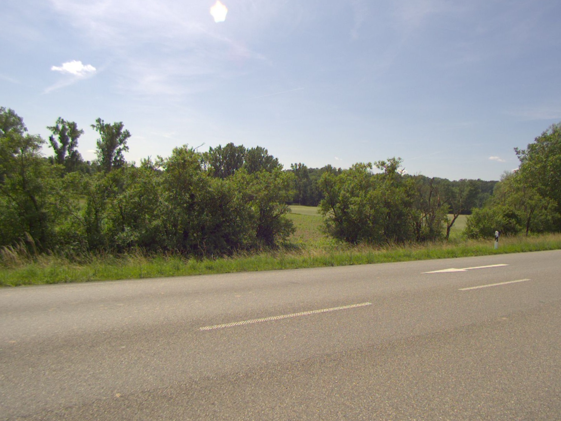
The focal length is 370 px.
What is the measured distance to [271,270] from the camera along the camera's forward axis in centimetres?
953

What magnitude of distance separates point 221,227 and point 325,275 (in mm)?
8822

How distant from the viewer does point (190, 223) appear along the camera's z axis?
648 inches

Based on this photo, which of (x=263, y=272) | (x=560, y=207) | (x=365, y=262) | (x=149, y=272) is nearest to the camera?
(x=149, y=272)

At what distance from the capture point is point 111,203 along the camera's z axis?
53.0 feet

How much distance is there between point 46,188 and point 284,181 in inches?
425

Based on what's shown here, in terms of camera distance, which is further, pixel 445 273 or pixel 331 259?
pixel 331 259

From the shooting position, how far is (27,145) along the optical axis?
13.6 meters

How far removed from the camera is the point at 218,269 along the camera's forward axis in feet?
31.2

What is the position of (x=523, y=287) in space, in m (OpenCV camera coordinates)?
(5.37, 1.63, 8.22)

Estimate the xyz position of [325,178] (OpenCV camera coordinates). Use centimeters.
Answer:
(287, -198, 2394)

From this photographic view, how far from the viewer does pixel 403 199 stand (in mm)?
25732

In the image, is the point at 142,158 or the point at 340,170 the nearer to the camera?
the point at 142,158

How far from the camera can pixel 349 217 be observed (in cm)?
2253

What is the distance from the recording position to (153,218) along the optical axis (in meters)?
14.5

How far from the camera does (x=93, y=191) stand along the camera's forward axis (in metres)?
15.1

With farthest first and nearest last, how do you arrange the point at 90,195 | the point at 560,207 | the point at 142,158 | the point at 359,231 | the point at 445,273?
the point at 560,207
the point at 359,231
the point at 142,158
the point at 90,195
the point at 445,273

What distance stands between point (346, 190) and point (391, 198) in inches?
135

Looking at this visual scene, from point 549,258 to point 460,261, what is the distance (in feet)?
15.0

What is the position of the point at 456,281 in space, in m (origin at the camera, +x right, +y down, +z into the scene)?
(4.18, 1.62, 8.80)

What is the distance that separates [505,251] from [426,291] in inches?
472

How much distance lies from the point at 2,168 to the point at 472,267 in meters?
16.9

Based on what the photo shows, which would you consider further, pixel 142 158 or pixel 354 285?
pixel 142 158
